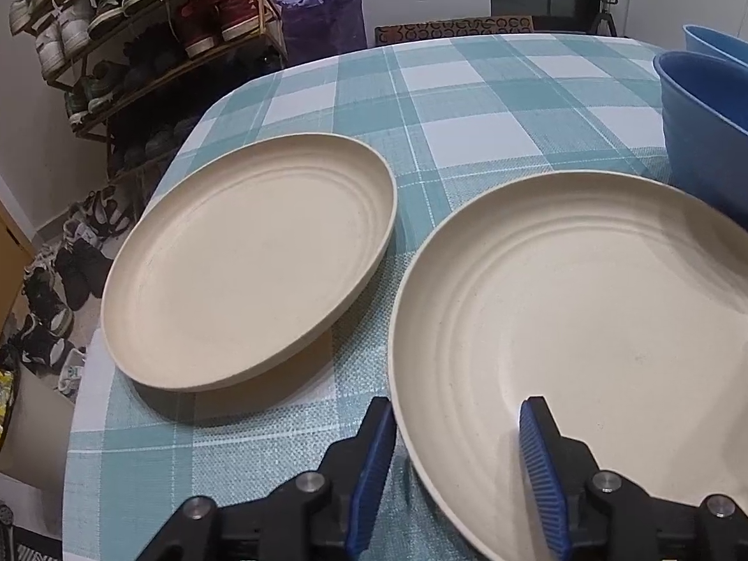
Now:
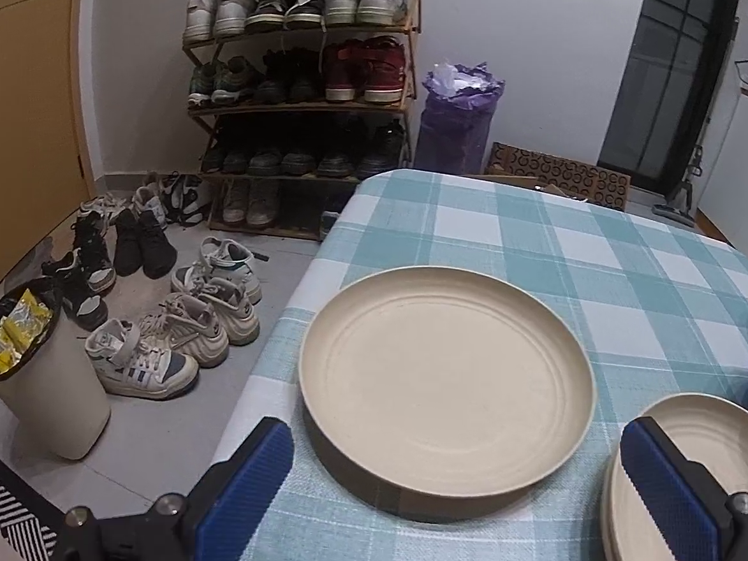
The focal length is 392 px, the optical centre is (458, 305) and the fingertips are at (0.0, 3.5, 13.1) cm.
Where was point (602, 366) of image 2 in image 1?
[444, 181]
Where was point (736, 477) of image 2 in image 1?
[665, 279]
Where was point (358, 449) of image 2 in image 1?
[150, 366]
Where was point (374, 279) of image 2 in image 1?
[176, 191]
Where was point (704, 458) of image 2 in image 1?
[606, 258]
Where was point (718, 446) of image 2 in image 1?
[629, 239]
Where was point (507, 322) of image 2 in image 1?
[316, 174]
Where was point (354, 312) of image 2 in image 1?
[164, 231]
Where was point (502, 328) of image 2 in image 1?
[312, 182]
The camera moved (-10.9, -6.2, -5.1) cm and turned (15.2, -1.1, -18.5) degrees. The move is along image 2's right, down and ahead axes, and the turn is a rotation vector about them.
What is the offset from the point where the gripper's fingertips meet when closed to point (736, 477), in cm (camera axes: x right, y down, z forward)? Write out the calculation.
In image 1: (665, 279)
Lens distortion: too large to triangulate
Depth ≈ 22.1 cm
Right of the camera ≈ 21.1 cm
Down from the camera ≈ 13.1 cm
Offset = (right, down, depth) - fingertips = (21.1, 13.1, 22.1) - (0.0, 3.5, 13.1) = (21.1, 9.6, 9.0) cm
Between the fingers? no
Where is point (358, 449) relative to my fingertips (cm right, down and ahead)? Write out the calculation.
In image 1: (150, 366)
Lens distortion: too large to triangulate
Depth ≈ 20.5 cm
Right of the camera ≈ -5.6 cm
Down from the camera ≈ 8.1 cm
Offset = (right, down, depth) - fingertips = (-5.6, 8.1, 20.5) - (0.0, 3.5, 13.1) = (-5.6, 4.6, 7.4) cm
Between the fingers? no
